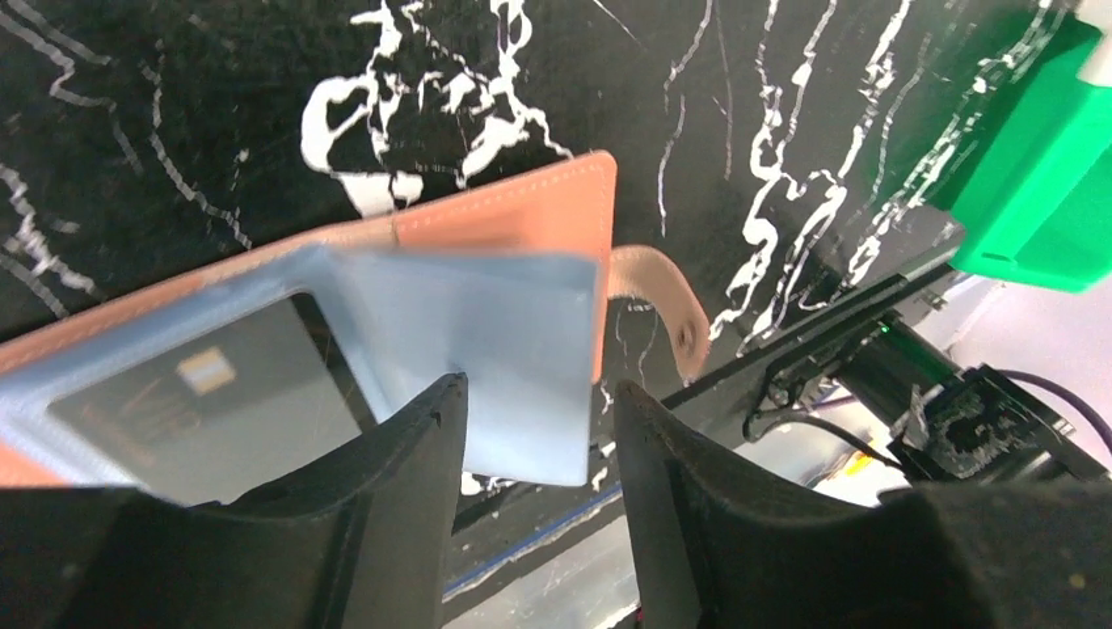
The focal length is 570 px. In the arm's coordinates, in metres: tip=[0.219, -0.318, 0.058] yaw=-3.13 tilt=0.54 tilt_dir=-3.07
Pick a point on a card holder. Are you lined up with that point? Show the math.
Card holder: at (525, 202)
Spot straight below the gripper: (532, 382)
Error right in the image ≈ 0.014 m
Error up in the image ≈ 0.035 m
Image right, in the arm's axes = (cos(yaw), sin(yaw)) = (cos(-3.13), sin(-3.13)) = (-1.000, -0.012)
Image up, in the arm's axes = (-sin(yaw), cos(yaw)) = (0.012, -1.000)
Move = error right × image right + error up × image up = 0.014 × (-1.000, -0.012) + 0.035 × (0.012, -1.000) = (-0.014, -0.035) m
Goal = tip + move = (0.219, -0.318) + (-0.014, -0.035) = (0.205, -0.353) m
Length of the move = √((-0.014)² + (-0.035)²) = 0.038 m
Lined up (within 0.02 m)? 0.038 ≥ 0.02, so no
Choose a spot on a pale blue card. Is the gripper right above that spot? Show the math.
Pale blue card: at (505, 341)
Spot straight below the gripper: (532, 382)
Error right in the image ≈ -0.005 m
Error up in the image ≈ 0.013 m
Image right, in the arm's axes = (cos(yaw), sin(yaw)) = (cos(-3.13), sin(-3.13)) = (-1.000, -0.012)
Image up, in the arm's axes = (-sin(yaw), cos(yaw)) = (0.012, -1.000)
Move = error right × image right + error up × image up = -0.005 × (-1.000, -0.012) + 0.013 × (0.012, -1.000) = (0.005, -0.013) m
Goal = tip + move = (0.219, -0.318) + (0.005, -0.013) = (0.224, -0.331) m
Length of the move = √(0.005² + (-0.013)²) = 0.014 m
Lined up (within 0.02 m)? 0.014 < 0.02, so yes
